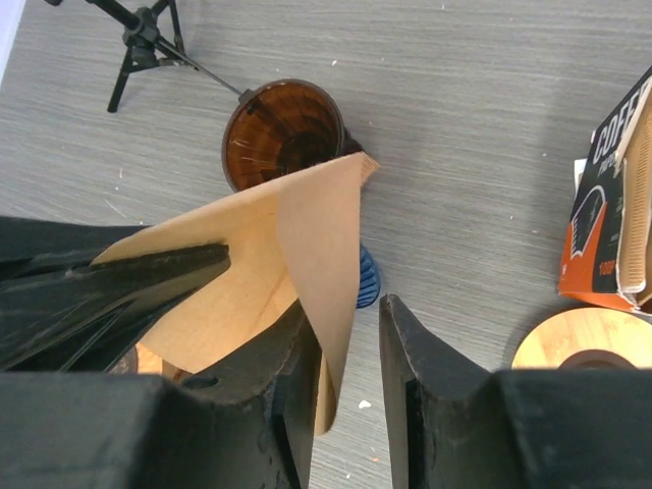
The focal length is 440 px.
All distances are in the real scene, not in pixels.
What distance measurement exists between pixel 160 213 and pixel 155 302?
37.8cm

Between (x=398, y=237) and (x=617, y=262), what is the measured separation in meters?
0.197

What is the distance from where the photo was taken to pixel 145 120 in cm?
51.4

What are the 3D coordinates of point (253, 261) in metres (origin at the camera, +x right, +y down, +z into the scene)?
(-0.024, 0.006, 0.151)

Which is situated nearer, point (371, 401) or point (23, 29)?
point (371, 401)

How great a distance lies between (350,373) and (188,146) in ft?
0.964

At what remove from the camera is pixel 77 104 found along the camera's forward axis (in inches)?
21.92

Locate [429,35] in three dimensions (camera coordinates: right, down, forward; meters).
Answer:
(0.096, -0.192, 0.399)

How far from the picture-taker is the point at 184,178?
1.584 ft

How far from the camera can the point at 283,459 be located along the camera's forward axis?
7.9cm

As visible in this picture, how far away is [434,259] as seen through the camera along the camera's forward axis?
37.3cm

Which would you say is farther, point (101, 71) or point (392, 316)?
point (101, 71)

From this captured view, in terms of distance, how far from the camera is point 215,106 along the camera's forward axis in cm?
47.9

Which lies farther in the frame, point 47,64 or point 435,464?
point 47,64

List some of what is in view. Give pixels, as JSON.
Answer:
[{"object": "filter", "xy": [324, 256]}]

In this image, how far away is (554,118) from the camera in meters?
0.349

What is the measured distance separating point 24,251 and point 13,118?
0.616 m

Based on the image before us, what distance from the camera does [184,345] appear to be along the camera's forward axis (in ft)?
0.560
